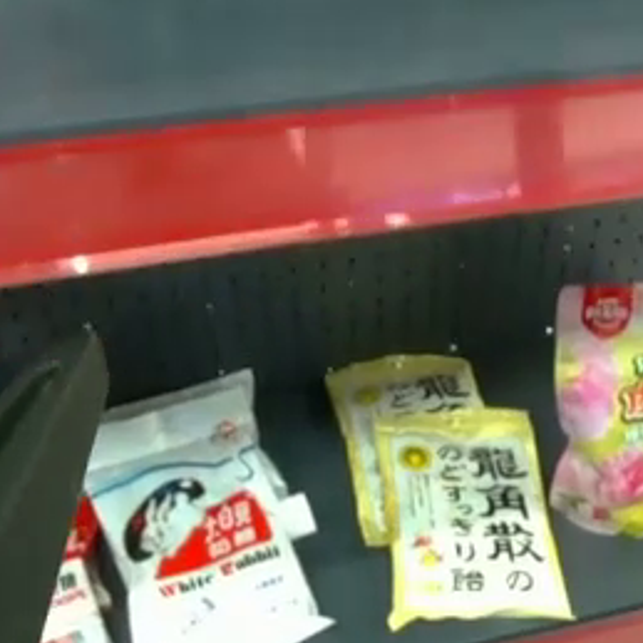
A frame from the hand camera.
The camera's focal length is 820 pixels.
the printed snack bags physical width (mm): 126
